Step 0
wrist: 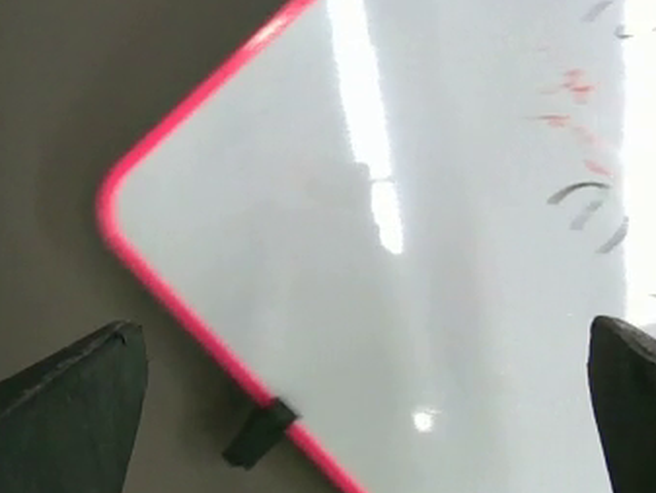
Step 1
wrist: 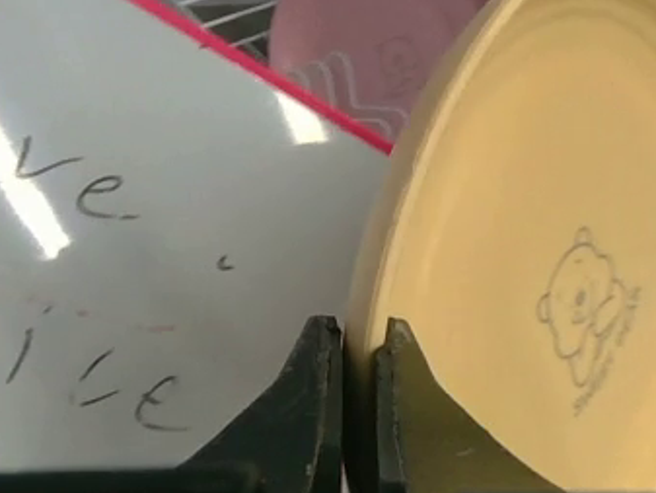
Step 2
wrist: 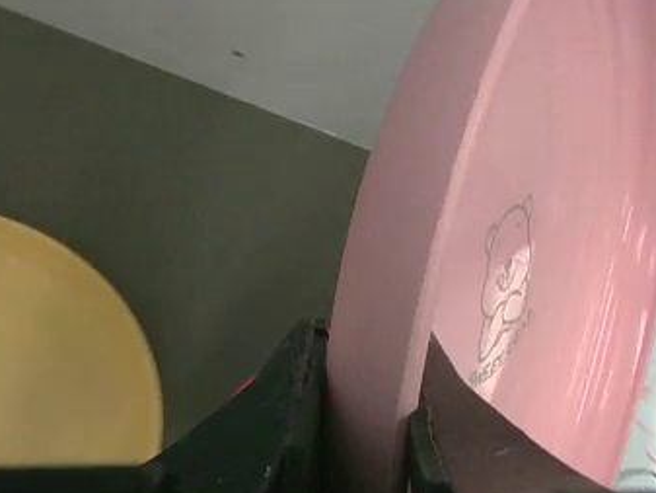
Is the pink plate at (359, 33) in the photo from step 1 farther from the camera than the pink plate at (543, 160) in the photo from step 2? yes
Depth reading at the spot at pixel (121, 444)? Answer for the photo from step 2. roughly 14.0 inches
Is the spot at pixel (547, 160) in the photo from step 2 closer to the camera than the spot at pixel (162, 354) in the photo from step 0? yes
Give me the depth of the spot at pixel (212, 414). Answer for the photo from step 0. roughly 13.3 inches
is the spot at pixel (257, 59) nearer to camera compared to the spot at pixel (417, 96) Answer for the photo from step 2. no
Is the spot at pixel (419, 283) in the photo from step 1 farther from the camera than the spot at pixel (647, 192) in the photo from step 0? no
